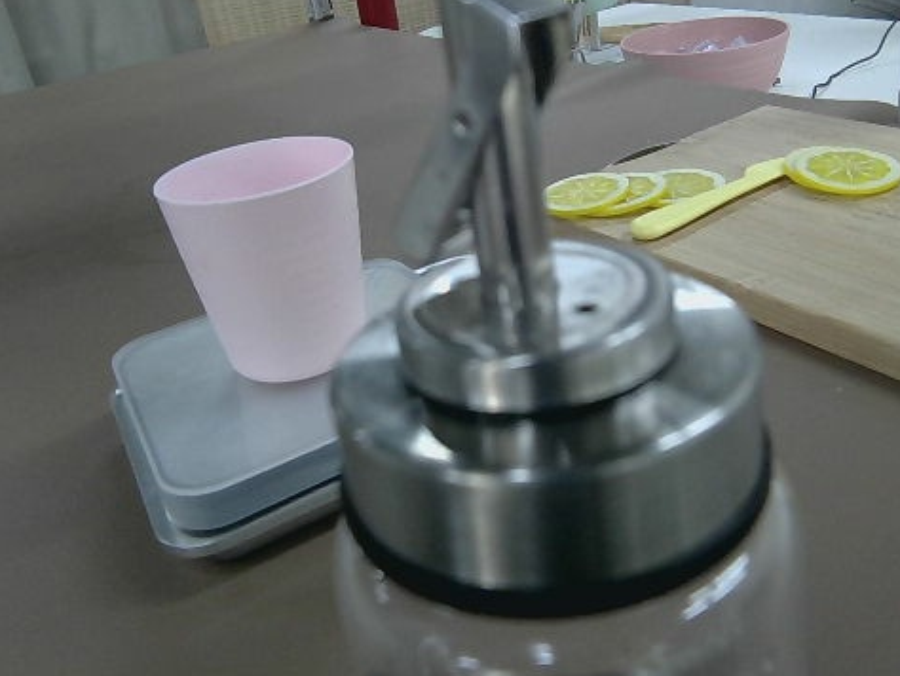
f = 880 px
The width of the pale pink cup @ 259,213 is 6.5 centimetres.
The real-world length of the pale pink cup @ 259,213 comes to approximately 10.3 centimetres.
The distance between the lens and the pale pink cup @ 259,213 is 30.8 centimetres.
